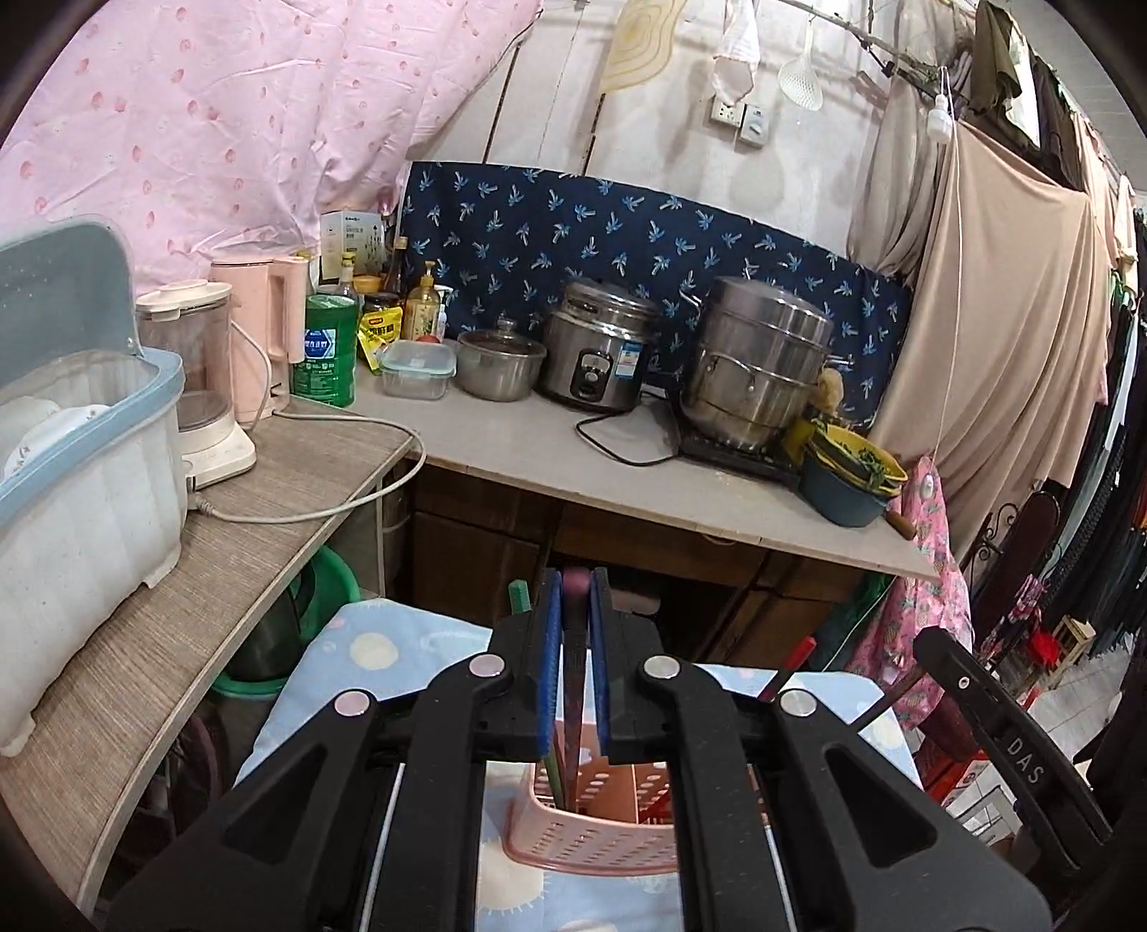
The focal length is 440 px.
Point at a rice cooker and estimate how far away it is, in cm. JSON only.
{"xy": [599, 335], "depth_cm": 85.6}
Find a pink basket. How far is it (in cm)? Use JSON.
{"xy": [603, 842], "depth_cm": 18.6}
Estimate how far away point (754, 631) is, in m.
0.928
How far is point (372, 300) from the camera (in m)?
0.852
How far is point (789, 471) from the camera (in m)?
0.854
